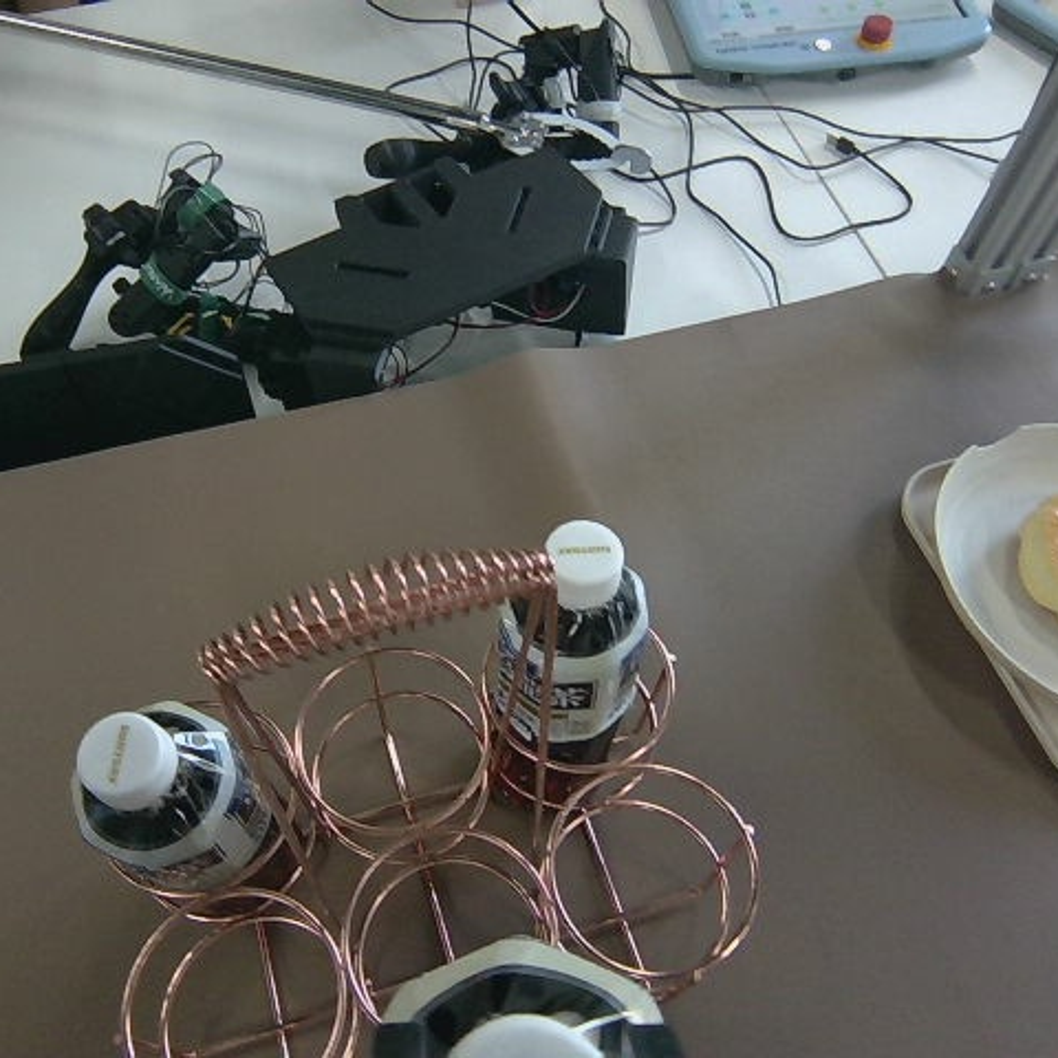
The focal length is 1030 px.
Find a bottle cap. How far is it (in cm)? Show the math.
Pixel: (126, 759)
Edges: (92, 727), (162, 797)
Size in pixels = √((162 − 92)² + (797 − 727)²) = 99 px
Physical size ≈ 3.3 cm
Distance = focal length × physical size / size in pixels = 1030 × 3.3 / 99 = 34.3 cm
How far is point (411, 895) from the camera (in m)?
0.52
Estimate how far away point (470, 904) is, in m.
0.52
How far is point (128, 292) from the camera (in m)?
0.77
